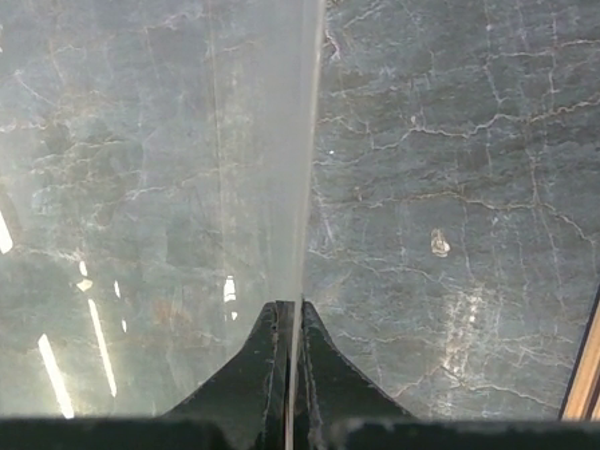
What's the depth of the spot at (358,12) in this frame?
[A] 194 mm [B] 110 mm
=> A
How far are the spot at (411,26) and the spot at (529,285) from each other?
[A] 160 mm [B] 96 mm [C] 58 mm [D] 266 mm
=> B
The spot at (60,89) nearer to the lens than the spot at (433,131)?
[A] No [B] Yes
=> A
